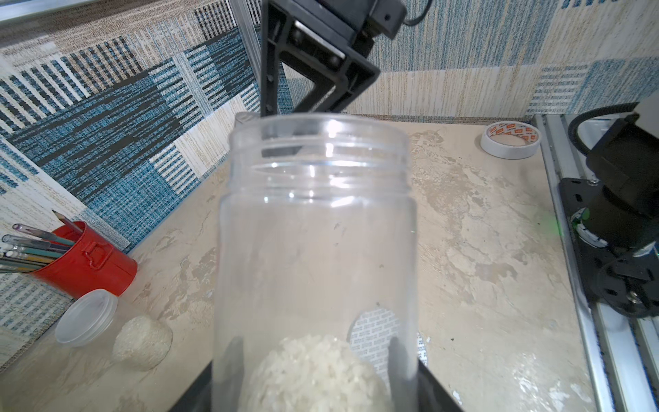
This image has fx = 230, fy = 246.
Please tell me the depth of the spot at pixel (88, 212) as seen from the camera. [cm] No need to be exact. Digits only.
46
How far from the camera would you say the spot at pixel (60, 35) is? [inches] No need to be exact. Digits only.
15
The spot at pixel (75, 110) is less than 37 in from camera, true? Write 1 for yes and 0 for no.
1
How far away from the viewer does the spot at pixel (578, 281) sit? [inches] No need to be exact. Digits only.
11
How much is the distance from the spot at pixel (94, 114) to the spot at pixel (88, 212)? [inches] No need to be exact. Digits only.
7
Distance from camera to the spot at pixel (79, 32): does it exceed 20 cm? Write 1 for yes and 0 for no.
1
